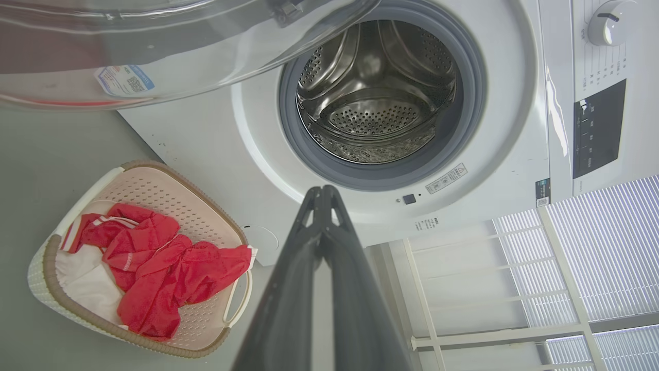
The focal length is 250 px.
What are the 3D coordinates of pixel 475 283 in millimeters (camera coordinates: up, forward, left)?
(-779, 1832, -1089)

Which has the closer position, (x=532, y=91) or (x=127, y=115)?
(x=532, y=91)

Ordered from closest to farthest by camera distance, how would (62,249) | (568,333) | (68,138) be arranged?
(62,249), (68,138), (568,333)

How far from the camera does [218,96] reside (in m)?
0.44

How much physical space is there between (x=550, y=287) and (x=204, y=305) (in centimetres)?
210.4

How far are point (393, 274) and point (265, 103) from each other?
1.92 m

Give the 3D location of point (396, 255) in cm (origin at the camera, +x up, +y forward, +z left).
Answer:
(-66.4, 215.0, -58.4)

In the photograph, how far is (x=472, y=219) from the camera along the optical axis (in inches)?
20.53

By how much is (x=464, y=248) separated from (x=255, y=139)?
75.25 inches

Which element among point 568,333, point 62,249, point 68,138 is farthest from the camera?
point 568,333

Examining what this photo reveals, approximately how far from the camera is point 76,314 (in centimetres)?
27.0

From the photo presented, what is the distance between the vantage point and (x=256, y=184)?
1.803 ft

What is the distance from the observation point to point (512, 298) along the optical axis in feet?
5.59

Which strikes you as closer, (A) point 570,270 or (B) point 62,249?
(B) point 62,249

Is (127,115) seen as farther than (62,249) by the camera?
Yes

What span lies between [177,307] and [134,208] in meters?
0.20

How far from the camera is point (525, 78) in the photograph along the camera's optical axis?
37.0cm

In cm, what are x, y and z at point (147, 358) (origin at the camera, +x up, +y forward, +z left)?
(-32.8, 44.0, 32.8)

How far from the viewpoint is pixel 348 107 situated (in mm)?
823

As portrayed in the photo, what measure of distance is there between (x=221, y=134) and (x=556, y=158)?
1.996ft

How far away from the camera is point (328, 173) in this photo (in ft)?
1.74

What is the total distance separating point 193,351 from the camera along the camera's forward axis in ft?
1.21

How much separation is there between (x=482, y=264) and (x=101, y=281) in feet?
6.96
